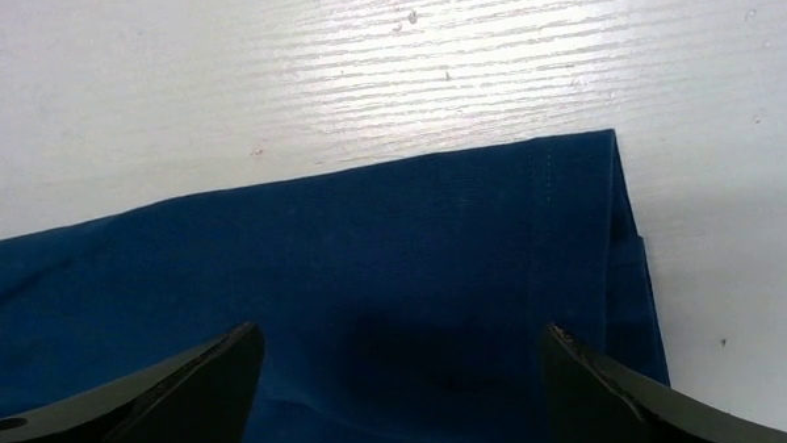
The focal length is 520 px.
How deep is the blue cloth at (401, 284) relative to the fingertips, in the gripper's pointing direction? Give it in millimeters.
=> 38
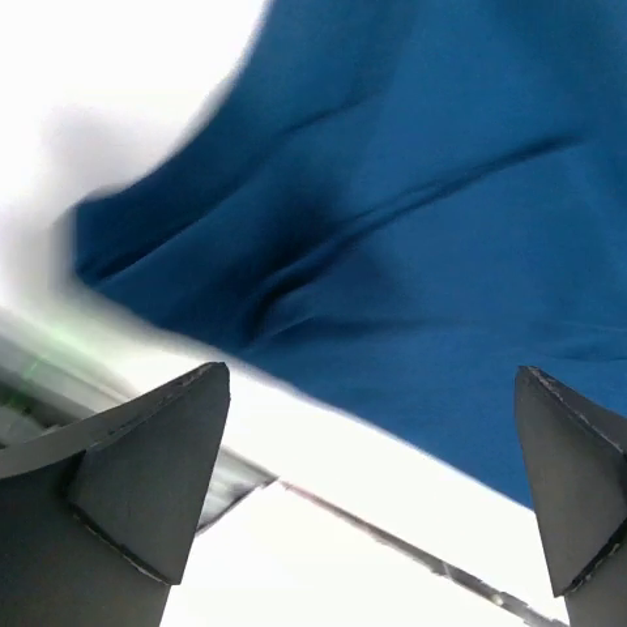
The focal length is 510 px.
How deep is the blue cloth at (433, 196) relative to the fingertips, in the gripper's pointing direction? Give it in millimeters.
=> 89
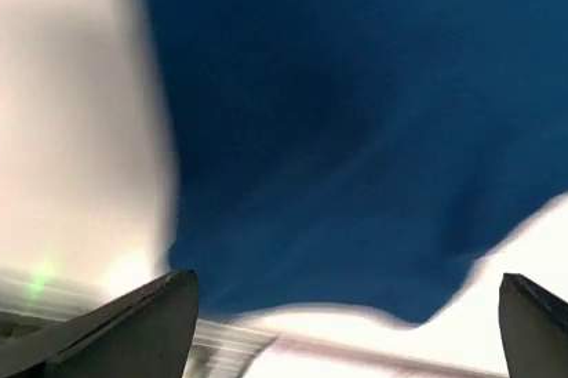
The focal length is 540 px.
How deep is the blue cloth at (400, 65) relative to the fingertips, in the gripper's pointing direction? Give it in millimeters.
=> 91
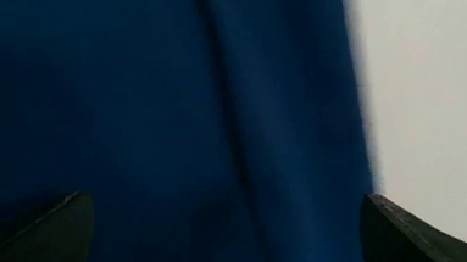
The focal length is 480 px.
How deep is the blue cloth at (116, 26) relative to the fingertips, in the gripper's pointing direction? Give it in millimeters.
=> 50
